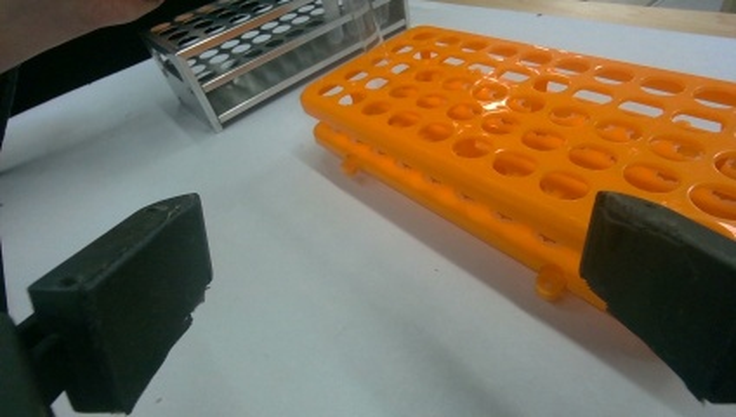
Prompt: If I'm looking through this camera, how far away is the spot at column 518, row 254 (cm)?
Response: 17.2 cm or so.

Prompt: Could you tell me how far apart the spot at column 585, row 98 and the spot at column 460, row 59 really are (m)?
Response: About 0.079 m apart.

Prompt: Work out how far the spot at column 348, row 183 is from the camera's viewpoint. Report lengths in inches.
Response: I'd estimate 9.9 in.

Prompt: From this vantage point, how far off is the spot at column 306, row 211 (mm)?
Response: About 241 mm from the camera.

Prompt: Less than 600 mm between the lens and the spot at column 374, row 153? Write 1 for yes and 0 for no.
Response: 1

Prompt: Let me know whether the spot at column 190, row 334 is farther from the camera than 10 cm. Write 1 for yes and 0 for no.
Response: 1

